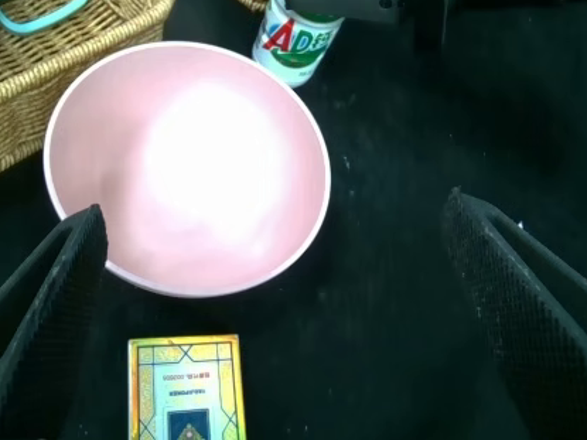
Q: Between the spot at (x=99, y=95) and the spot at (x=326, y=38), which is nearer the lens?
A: The spot at (x=99, y=95).
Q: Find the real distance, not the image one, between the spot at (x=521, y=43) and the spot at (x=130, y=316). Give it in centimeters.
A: Roughly 45.2 centimeters.
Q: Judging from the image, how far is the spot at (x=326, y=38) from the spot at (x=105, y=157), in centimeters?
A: Roughly 17.5 centimeters.
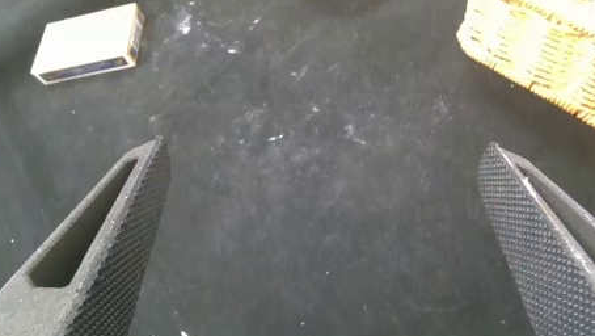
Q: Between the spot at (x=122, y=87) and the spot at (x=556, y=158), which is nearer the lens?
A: The spot at (x=556, y=158).
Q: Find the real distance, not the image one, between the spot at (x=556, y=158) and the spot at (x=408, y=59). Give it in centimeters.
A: Roughly 12.1 centimeters.
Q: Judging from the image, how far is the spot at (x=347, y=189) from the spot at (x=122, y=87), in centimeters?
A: Roughly 22.4 centimeters.
